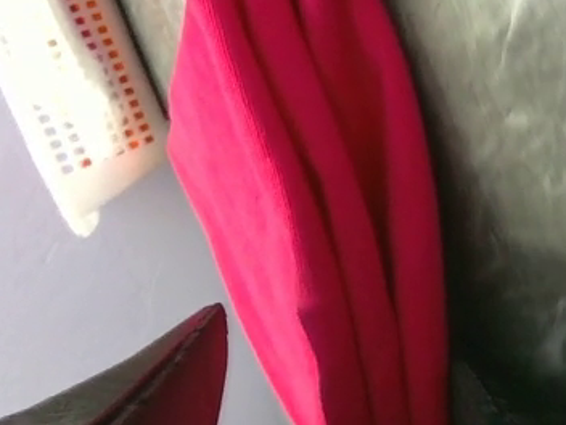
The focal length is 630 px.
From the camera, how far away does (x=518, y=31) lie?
7.9 centimetres

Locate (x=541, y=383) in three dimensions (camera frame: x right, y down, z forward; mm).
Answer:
(45, 30, 106)

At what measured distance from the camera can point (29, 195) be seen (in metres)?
0.739

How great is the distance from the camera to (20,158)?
2.408 ft

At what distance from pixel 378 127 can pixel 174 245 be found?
68.1cm

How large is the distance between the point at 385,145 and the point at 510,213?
0.025m

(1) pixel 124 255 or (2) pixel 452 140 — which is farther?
(1) pixel 124 255

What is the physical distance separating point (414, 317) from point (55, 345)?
719 mm

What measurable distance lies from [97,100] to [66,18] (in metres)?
0.067

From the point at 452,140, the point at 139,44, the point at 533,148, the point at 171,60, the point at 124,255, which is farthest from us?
the point at 124,255

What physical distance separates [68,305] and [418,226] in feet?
2.325

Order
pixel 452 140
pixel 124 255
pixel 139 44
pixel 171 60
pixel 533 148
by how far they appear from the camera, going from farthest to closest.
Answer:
pixel 124 255
pixel 139 44
pixel 171 60
pixel 452 140
pixel 533 148

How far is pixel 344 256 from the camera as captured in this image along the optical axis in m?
0.109

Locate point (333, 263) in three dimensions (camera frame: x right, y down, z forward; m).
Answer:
(0.009, 0.009, 0.110)

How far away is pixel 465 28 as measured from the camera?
9.0 centimetres

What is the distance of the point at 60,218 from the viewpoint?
2.455 feet

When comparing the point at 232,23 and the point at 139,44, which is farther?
the point at 139,44

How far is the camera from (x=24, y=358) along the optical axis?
749 mm

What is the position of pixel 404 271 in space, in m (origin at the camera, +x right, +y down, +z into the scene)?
(0.021, 0.010, 0.109)

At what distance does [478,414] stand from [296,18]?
2.86 inches

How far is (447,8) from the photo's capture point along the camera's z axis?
92 mm

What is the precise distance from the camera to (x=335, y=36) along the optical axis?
109 millimetres

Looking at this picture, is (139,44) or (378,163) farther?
(139,44)
